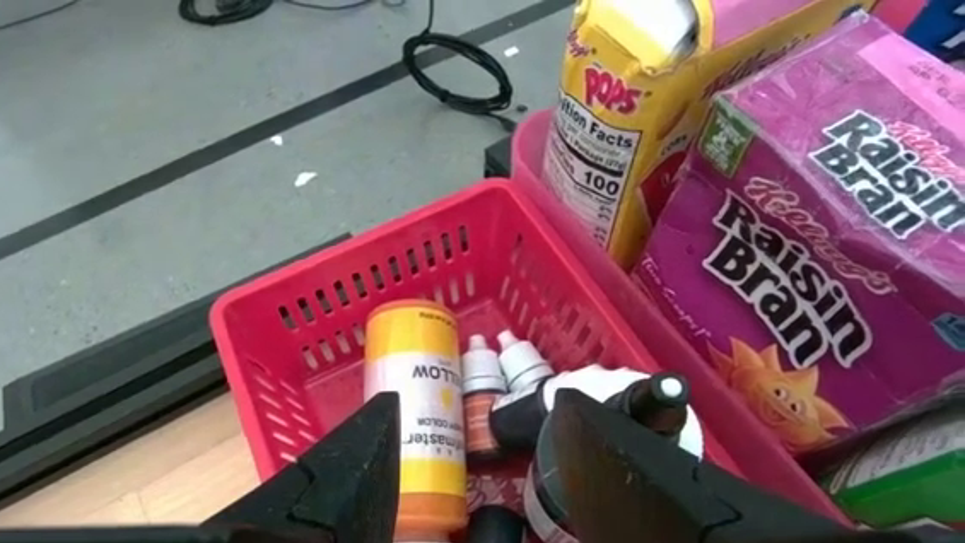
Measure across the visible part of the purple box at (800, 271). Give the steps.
Actual size ≈ 9.6 cm
Opposite edges: (800, 52), (800, 451)
Size in pixels = 451 - 52 = 399 px
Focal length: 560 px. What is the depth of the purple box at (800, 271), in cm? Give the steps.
Depth = focal length × actual size / size in pixels = 560 × 9.6 / 399 = 13.5 cm
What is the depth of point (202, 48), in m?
1.660
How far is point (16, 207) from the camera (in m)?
1.411
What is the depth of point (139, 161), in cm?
144.9
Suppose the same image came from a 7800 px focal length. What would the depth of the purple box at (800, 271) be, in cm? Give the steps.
Depth = focal length × actual size / size in pixels = 7800 × 9.6 / 399 = 187.7 cm
